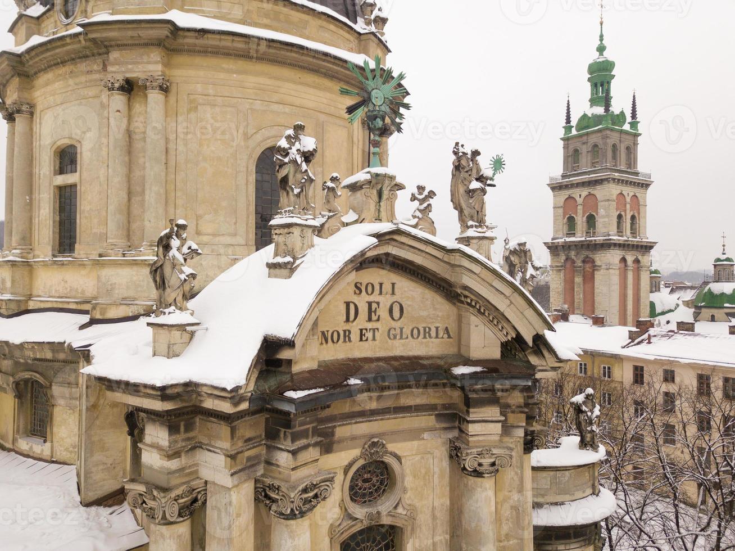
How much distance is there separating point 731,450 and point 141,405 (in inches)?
1141

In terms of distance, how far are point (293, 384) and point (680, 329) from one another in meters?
44.3

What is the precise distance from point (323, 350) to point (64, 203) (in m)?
11.7

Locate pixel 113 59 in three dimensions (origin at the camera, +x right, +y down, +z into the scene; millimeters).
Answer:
(-7415, -6298, 15703)

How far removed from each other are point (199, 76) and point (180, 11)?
6.71 feet

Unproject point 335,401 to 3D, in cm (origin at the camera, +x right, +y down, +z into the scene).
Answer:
(-63, 249, 1066)

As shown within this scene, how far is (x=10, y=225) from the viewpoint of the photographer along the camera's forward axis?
1858 centimetres

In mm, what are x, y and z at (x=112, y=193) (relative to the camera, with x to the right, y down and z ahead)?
(-7494, -2399, 15766)

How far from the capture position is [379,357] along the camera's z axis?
1218 centimetres

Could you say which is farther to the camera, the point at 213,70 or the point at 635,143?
the point at 635,143

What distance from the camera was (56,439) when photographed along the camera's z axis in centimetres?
1561

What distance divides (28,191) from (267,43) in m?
9.56

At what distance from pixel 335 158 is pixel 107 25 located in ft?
26.0

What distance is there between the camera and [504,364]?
42.3ft

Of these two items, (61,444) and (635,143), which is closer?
(61,444)

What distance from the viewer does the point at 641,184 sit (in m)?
73.2

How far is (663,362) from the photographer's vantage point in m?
38.2

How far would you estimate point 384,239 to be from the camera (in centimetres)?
1135

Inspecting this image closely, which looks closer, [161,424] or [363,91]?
[161,424]

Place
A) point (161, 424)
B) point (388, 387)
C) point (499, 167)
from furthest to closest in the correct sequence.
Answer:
point (499, 167) → point (388, 387) → point (161, 424)

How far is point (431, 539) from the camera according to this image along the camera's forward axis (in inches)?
504

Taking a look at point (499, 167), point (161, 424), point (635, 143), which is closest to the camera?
point (161, 424)

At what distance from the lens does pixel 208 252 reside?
53.4 feet
